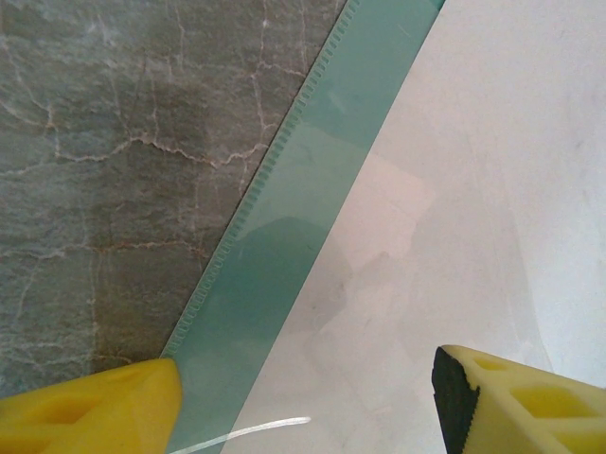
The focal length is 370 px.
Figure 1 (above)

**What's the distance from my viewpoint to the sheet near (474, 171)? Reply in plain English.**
The camera is separated from the sheet near (474, 171) by 0.117 m.

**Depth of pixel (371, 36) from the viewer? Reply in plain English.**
Looking through the camera, pixel (371, 36) is about 0.094 m away.

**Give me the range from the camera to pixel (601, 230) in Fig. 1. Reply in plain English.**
Measured from the camera, pixel (601, 230) in Fig. 1 is 0.151 m away.

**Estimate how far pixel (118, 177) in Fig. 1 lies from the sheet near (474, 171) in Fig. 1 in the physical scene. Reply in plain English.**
Measured point to point, the sheet near (474, 171) in Fig. 1 and pixel (118, 177) in Fig. 1 are 0.102 m apart.

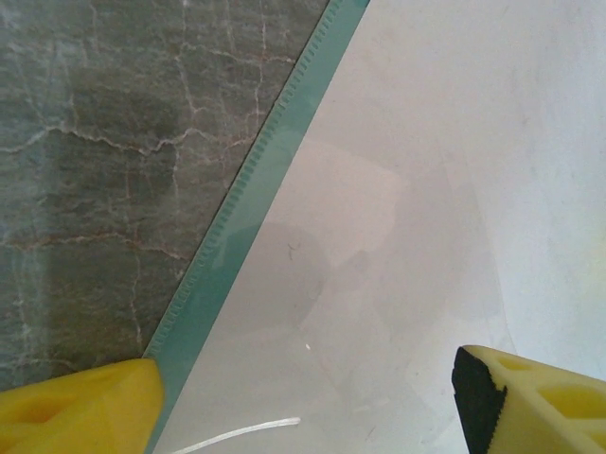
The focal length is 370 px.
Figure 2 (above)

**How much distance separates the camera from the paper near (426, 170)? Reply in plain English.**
Relative to the camera, the paper near (426, 170) sits at a depth of 0.120 m.

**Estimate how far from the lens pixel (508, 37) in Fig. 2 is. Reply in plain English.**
The distance from the camera to pixel (508, 37) in Fig. 2 is 0.125 m.

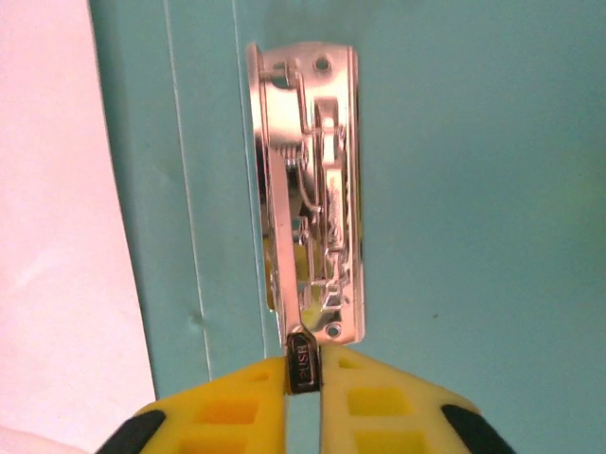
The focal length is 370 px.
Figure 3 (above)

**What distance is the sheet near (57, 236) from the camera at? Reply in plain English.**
Seen from the camera, the sheet near (57, 236) lies at a depth of 0.119 m.

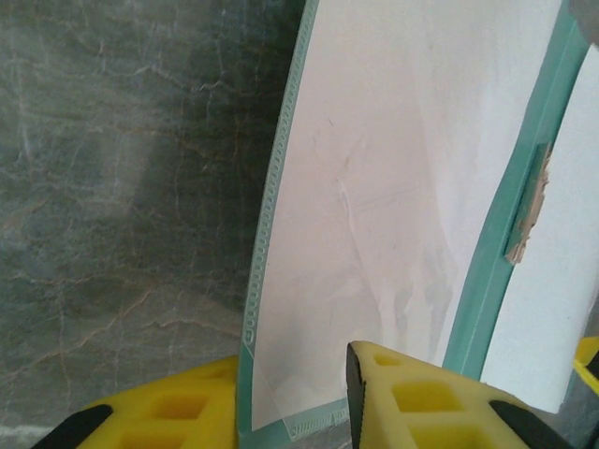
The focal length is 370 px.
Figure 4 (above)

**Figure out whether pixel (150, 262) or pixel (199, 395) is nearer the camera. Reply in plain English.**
Comparing pixel (199, 395) with pixel (150, 262), the nearer to the camera is pixel (199, 395).

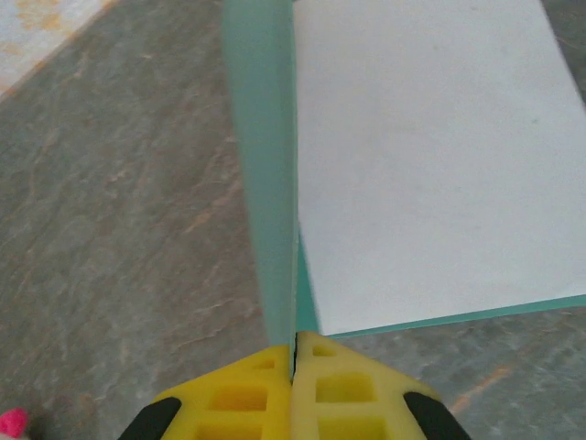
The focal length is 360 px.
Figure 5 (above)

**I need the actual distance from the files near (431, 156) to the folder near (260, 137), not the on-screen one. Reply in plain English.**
Straight-line distance, the files near (431, 156) to the folder near (260, 137): 0.152 m.

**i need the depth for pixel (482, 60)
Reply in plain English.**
Pixel (482, 60) appears at a camera distance of 0.264 m.

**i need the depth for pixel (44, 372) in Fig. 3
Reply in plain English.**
The distance between the lens and pixel (44, 372) in Fig. 3 is 0.126 m.

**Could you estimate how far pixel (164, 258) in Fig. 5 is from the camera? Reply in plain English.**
The distance from the camera to pixel (164, 258) in Fig. 5 is 0.362 m.

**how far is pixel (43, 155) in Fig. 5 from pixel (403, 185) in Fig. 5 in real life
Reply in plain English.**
Pixel (403, 185) in Fig. 5 and pixel (43, 155) in Fig. 5 sit about 0.450 m from each other.

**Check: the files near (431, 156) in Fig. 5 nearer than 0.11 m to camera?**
Nope.

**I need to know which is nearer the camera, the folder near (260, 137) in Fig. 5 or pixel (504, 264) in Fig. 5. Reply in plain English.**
In the depth comparison of the folder near (260, 137) in Fig. 5 and pixel (504, 264) in Fig. 5, the closer one is pixel (504, 264) in Fig. 5.

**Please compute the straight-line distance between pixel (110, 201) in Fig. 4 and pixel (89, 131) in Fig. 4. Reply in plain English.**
The distance from pixel (110, 201) in Fig. 4 to pixel (89, 131) in Fig. 4 is 0.025 m.

